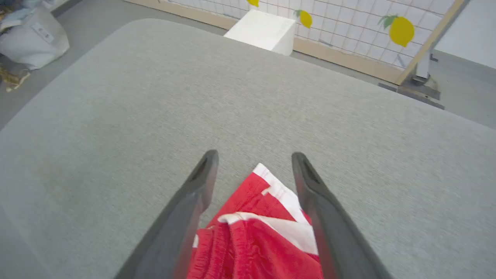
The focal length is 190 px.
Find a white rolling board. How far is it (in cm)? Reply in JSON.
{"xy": [264, 30], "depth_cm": 76.6}
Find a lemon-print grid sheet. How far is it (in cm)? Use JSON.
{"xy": [347, 29], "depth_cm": 69.9}
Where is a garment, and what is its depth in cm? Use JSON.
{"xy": [255, 243], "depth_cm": 19.4}
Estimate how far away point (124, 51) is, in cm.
41.9
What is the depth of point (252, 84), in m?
0.33
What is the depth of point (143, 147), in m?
0.28
